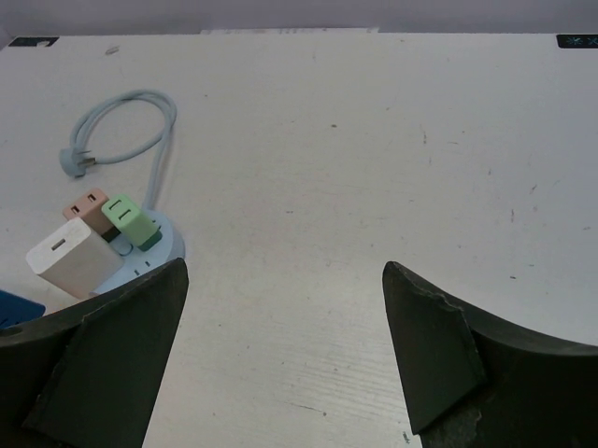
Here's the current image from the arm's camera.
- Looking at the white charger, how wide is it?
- 0.061 meters.
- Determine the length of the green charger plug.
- 0.058 meters.
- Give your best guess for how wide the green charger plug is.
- 0.026 meters.
